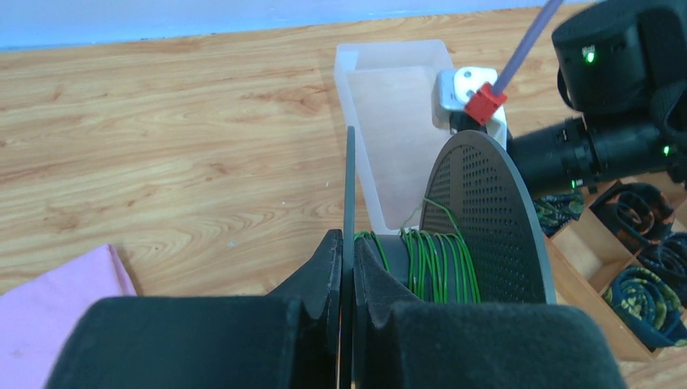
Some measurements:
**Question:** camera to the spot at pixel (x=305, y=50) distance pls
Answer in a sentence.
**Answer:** The camera sees the spot at pixel (x=305, y=50) at a depth of 0.568 metres.

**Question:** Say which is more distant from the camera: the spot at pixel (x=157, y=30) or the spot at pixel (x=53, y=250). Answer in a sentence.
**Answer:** Comparing how far the spot at pixel (x=157, y=30) and the spot at pixel (x=53, y=250) are from the camera, the farther is the spot at pixel (x=157, y=30).

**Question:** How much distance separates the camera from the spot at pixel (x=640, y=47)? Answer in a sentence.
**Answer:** In this image, the depth of the spot at pixel (x=640, y=47) is roughly 0.206 metres.

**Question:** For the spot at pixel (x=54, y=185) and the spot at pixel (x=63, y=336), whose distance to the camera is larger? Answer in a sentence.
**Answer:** Of the spot at pixel (x=54, y=185) and the spot at pixel (x=63, y=336), the one farther from the camera is the spot at pixel (x=54, y=185).

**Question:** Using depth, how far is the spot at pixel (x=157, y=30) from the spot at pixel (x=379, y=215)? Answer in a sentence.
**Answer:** distance from the spot at pixel (x=157, y=30) to the spot at pixel (x=379, y=215) is roughly 0.446 metres

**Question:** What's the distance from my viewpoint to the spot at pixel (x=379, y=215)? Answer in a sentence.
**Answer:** Along the camera's viewing axis, the spot at pixel (x=379, y=215) is 0.447 metres out.

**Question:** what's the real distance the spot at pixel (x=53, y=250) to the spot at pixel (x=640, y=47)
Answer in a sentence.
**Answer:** The 3D distance between the spot at pixel (x=53, y=250) and the spot at pixel (x=640, y=47) comes to 0.569 metres.

